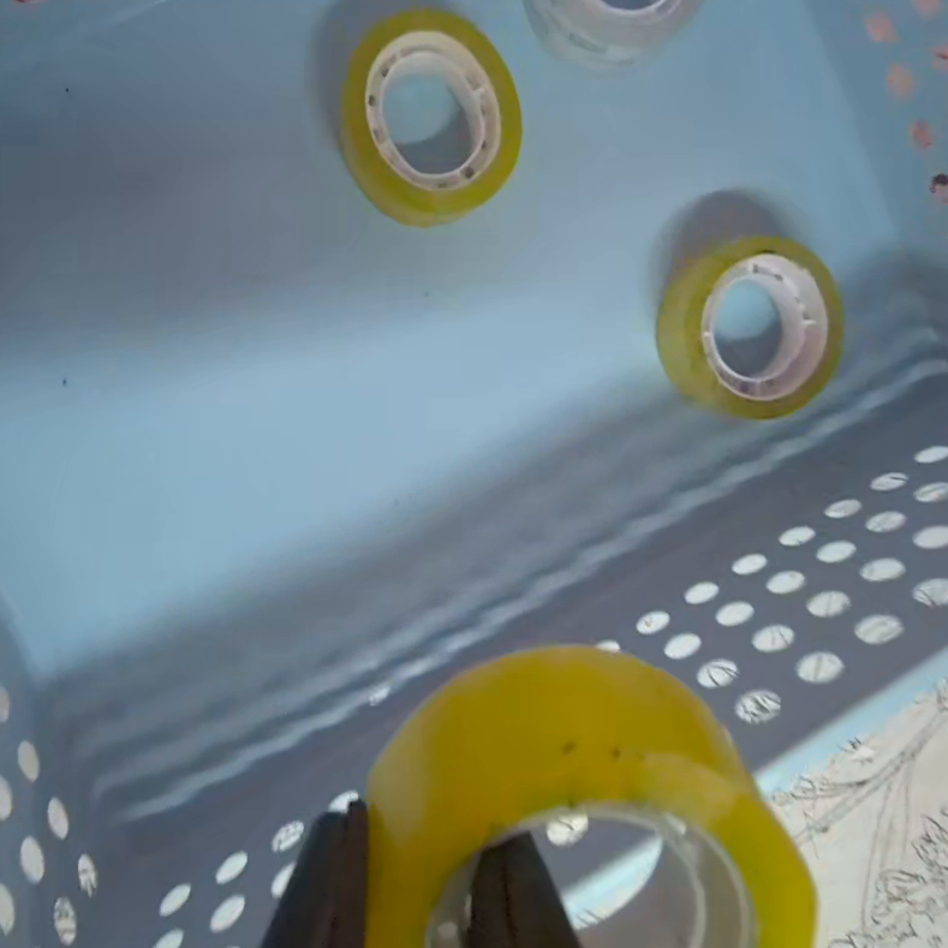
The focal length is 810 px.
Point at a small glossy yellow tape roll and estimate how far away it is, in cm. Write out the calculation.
Pixel: (427, 43)
Edge pixels: (345, 157), (509, 75)
Size in the image = sqrt((509 - 345)^2 + (157 - 75)^2) = 183 px
Real size: about 4.5 cm
Depth = focal length * real size / size in the image = 810 * 4.5 / 183 = 19.9 cm
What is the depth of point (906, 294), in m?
0.23
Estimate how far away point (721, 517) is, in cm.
23.0
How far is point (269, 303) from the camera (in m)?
0.21
